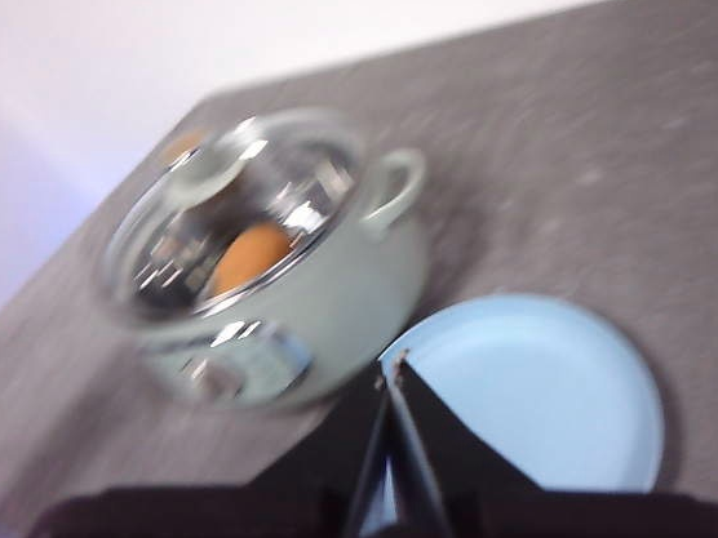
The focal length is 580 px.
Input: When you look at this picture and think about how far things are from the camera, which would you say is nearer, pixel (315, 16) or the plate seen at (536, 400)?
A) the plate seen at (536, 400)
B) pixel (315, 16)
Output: A
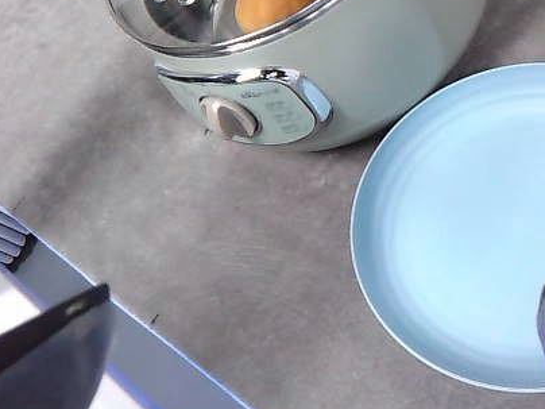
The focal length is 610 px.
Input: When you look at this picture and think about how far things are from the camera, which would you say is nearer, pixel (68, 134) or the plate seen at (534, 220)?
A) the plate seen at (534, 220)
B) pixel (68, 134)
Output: A
